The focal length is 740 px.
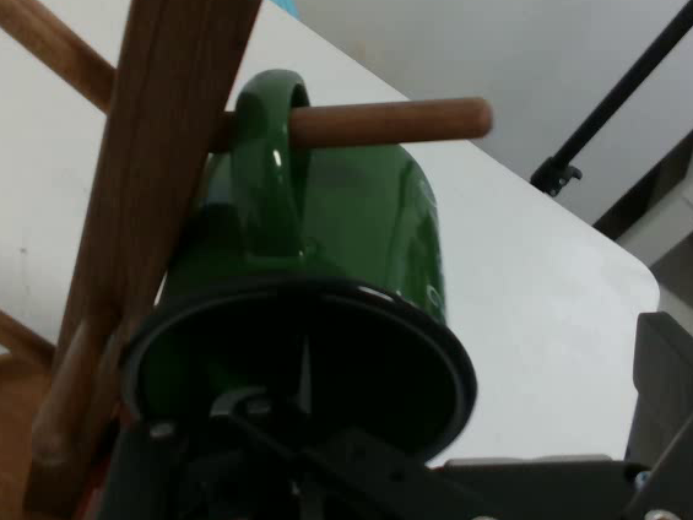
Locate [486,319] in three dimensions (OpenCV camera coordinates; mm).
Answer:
(103, 44, 548)

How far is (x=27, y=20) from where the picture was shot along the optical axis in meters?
0.153

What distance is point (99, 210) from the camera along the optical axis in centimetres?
18.5

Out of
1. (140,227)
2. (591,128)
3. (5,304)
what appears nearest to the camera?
(140,227)

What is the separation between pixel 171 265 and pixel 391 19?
38.88 inches

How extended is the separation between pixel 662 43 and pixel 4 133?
598 mm

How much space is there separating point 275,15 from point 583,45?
557 mm

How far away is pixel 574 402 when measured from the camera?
21.10 inches

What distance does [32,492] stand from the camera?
0.314 meters

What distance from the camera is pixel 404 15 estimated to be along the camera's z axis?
109.4cm

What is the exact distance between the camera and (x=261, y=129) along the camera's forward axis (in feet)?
0.542

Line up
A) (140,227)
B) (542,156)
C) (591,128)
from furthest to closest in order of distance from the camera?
(542,156) → (591,128) → (140,227)

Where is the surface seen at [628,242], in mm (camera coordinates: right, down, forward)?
(446, -28, 1181)

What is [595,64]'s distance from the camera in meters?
1.057

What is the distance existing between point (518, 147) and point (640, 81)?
443mm

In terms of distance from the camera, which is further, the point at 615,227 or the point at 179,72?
the point at 615,227

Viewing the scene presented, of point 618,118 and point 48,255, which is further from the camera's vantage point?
point 618,118

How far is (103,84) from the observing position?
0.166 metres

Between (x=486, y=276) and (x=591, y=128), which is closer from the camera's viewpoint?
(x=486, y=276)

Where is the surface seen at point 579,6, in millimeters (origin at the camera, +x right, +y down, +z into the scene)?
(314, -342, 1006)

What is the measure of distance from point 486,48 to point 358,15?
7.77 inches

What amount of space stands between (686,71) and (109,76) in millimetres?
986

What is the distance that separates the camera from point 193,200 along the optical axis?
0.597 feet
